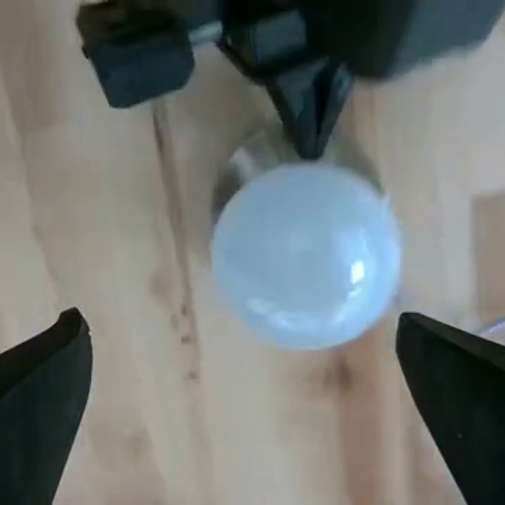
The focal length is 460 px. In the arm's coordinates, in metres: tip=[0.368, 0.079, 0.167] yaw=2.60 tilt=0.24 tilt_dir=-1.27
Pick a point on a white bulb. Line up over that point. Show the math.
White bulb: pixel (305, 232)
Spot straight below the gripper: (262, 275)
Gap right in the image ~ 0.015 m
Gap up in the image ~ 0.016 m
Image right, in the arm's axes = (cos(yaw), sin(yaw)) = (cos(2.60), sin(2.60)) = (-0.857, 0.516)
Image up, in the arm's axes = (-sin(yaw), cos(yaw)) = (-0.516, -0.857)
Move = gap right * image right + gap up * image up = 0.015 * (-0.857, 0.516) + 0.016 * (-0.516, -0.857) = (-0.021, -0.006) m
Goal = tip + move = (0.368, 0.079) + (-0.021, -0.006) = (0.347, 0.073) m
Length of the move = sqrt((-0.021)**2 + (-0.006)**2) = 0.022 m
Lined up before the move (within 0.02 m)? 0.022 >= 0.02, so no
